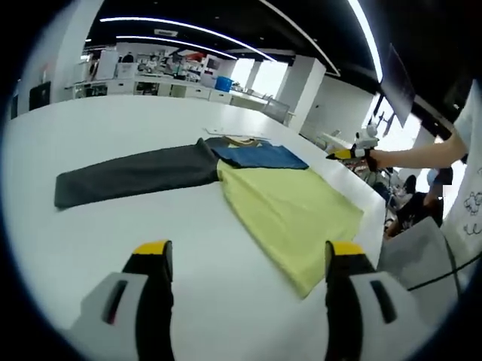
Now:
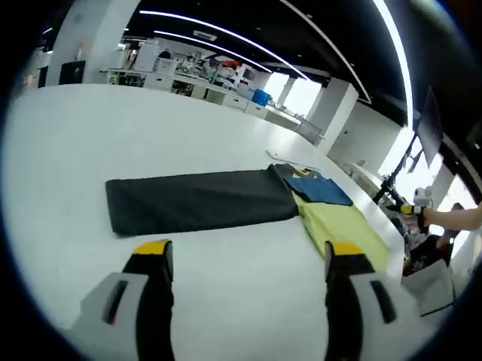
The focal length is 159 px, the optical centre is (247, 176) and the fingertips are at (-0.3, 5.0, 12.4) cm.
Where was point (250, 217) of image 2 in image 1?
[160, 185]
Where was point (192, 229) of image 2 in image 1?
[108, 198]
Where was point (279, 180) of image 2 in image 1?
[205, 151]
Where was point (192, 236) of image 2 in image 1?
[106, 204]
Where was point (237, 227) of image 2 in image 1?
[146, 194]
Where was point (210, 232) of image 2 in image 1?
[122, 200]
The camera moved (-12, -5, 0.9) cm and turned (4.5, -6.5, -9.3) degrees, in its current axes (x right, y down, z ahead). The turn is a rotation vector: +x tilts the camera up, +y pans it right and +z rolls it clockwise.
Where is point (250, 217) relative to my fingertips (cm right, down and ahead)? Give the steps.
Same point in image 1: (160, 185)
Lens distortion: too large to triangulate
Depth ≈ 23.2 cm
Right of the camera ≈ 0.5 cm
Down from the camera ≈ 6.2 cm
From the fingertips = (right, down, depth) − fingertips = (0.5, 6.2, 23.2) − (-0.3, 5.0, 12.4) = (0.8, 1.2, 10.8) cm
Would closing now pinch that exact spot? no
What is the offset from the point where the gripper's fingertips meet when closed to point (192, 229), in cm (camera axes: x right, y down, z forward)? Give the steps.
Same point in image 1: (108, 198)
Lens distortion: too large to triangulate
Depth ≈ 17.4 cm
Right of the camera ≈ -6.5 cm
Down from the camera ≈ 6.4 cm
From the fingertips = (right, down, depth) − fingertips = (-6.5, 6.4, 17.4) − (-0.3, 5.0, 12.4) = (-6.2, 1.4, 5.0) cm
Would closing now pinch that exact spot? no
